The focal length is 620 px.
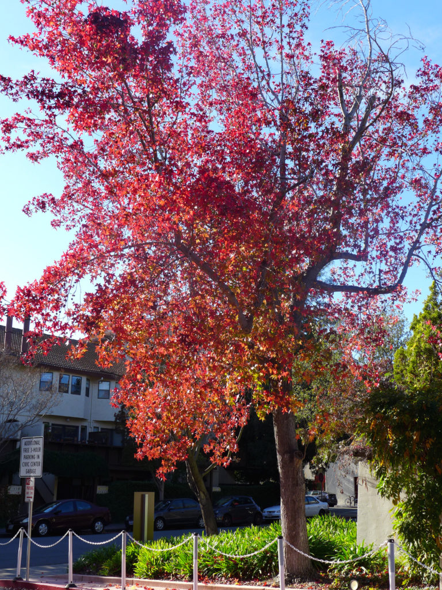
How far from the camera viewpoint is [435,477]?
8.44 meters

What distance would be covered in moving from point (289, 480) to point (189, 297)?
375cm

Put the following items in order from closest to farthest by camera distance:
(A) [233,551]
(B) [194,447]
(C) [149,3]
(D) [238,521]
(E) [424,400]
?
(E) [424,400]
(C) [149,3]
(A) [233,551]
(B) [194,447]
(D) [238,521]

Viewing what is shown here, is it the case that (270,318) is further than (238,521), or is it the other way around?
(238,521)

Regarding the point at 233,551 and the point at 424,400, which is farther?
the point at 233,551

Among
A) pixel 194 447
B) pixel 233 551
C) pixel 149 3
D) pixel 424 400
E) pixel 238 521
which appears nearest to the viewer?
pixel 424 400

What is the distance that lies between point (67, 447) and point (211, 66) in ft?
96.2

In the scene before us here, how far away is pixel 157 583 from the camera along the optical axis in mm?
11883

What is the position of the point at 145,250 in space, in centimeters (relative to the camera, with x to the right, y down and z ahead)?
(-132, -77, 1082)

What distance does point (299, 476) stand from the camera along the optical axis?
11.2 meters

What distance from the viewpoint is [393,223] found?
12586 mm

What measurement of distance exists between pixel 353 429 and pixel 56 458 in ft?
87.8

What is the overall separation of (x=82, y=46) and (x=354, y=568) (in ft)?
32.2

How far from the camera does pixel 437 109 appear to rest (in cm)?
1284

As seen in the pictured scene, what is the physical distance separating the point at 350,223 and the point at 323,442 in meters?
7.40

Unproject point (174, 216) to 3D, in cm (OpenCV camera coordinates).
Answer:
(-76, -127, 1004)

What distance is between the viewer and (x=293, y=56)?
1259 centimetres

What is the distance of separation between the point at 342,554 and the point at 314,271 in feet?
17.3

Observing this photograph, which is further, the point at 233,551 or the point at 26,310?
the point at 233,551

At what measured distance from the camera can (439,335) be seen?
12867 mm

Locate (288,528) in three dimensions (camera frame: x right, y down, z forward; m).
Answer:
(1.20, 4.12, 10.98)

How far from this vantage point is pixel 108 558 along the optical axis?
1420 cm

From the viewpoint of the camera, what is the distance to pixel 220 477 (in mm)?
46031
